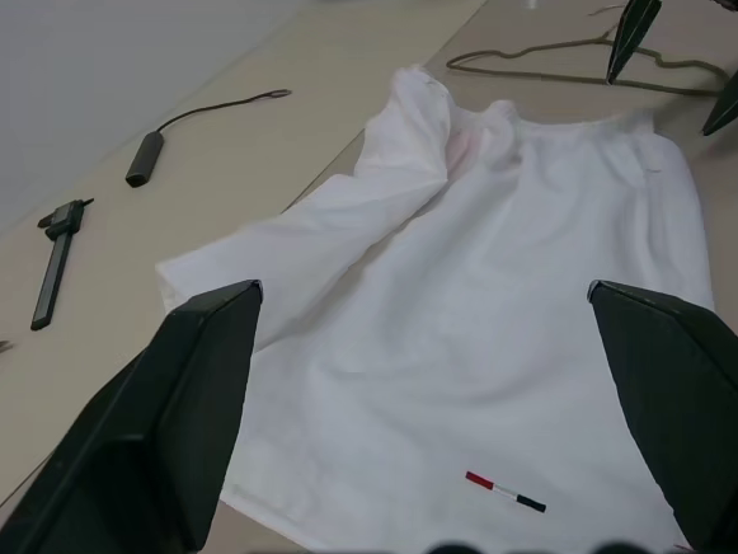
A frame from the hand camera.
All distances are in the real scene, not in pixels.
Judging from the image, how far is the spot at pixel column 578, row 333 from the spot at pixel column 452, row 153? It comes to 8.1 in.
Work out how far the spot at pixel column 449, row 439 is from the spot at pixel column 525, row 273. Roughly 4.5 in.
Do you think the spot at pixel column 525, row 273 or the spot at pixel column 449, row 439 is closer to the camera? The spot at pixel column 449, row 439, by the look of it.
